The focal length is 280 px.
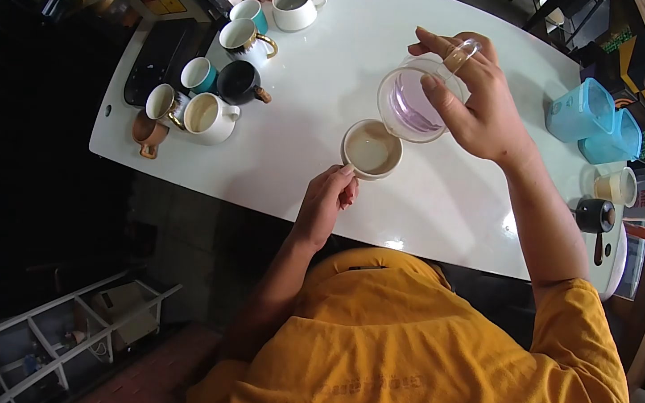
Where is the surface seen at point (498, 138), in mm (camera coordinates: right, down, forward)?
(150, -55, 196)

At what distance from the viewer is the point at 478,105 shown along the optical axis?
19.1 cm

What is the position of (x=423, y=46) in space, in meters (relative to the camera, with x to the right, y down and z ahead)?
(0.094, -0.151, 0.223)

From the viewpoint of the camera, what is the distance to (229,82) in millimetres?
474

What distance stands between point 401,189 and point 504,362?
0.343m

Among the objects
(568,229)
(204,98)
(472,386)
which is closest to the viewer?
(472,386)

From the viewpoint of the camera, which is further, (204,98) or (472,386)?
(204,98)

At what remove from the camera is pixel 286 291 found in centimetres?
35.4

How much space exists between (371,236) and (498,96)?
0.337 meters

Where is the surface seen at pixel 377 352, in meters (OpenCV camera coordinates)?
(0.046, 0.135, 0.216)

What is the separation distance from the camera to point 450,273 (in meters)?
1.447

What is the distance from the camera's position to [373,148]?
0.384 metres

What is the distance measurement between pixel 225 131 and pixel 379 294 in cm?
38.6

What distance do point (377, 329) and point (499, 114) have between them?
22.7 cm

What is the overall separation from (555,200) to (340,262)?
329 mm

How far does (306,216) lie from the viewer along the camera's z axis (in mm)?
334

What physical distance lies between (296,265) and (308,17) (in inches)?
18.49

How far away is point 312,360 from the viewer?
0.702 feet

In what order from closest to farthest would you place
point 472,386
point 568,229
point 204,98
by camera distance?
1. point 472,386
2. point 568,229
3. point 204,98

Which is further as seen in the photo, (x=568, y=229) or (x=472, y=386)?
(x=568, y=229)

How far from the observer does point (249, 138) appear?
526mm

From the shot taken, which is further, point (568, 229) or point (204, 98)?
point (204, 98)

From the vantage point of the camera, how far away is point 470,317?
0.241m
